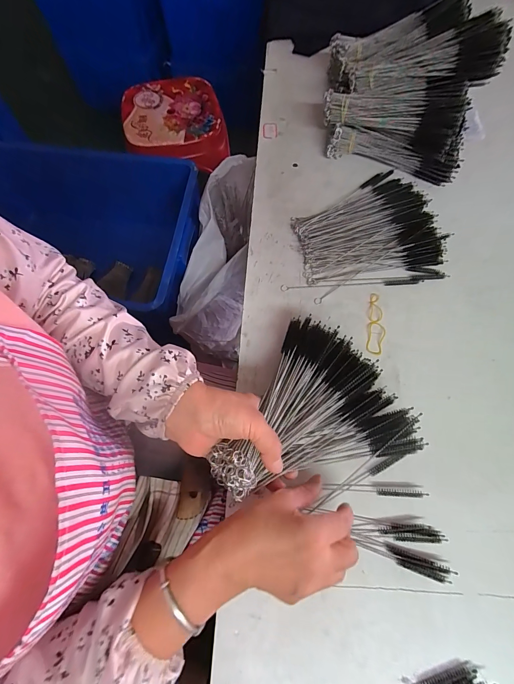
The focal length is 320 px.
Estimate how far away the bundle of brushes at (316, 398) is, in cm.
31.5
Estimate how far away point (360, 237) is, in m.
0.45
